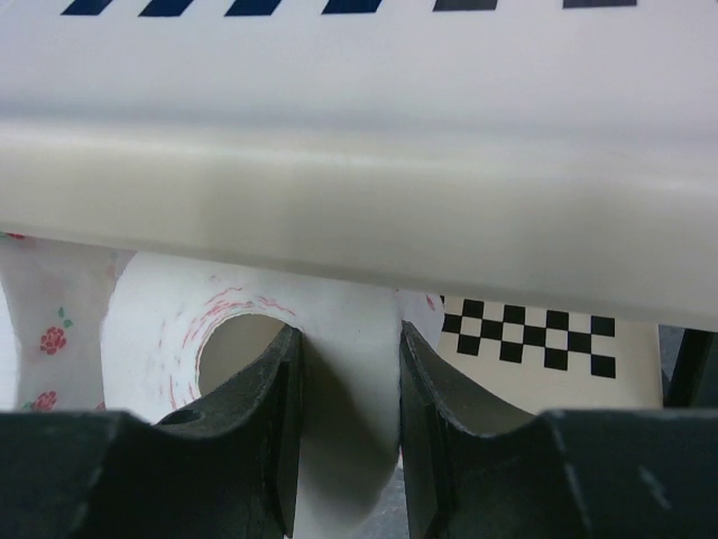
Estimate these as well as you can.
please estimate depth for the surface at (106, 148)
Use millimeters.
The surface at (106, 148) sits about 82 mm away.

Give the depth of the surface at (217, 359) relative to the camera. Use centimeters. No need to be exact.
Somewhere near 14 cm.

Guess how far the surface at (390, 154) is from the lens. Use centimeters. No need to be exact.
It's about 7 cm away.

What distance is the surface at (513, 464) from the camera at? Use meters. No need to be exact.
Its depth is about 0.04 m.

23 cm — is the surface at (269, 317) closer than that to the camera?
yep

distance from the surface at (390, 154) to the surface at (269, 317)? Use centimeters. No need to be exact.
8 cm

